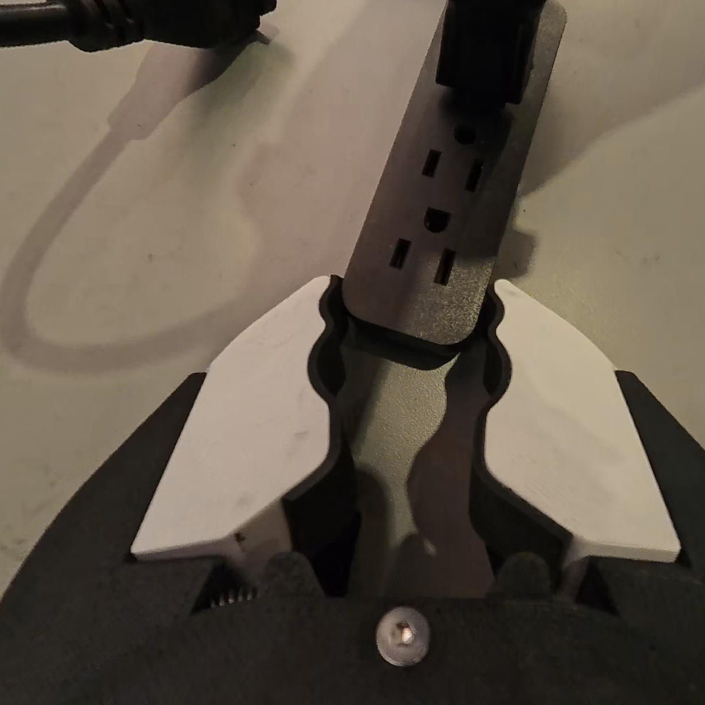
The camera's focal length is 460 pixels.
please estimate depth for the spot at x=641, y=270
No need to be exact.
14 cm
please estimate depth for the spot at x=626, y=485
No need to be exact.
7 cm
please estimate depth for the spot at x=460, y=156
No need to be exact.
12 cm
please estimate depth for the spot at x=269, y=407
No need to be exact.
9 cm
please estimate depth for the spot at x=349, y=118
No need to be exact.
16 cm
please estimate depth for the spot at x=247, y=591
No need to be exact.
7 cm
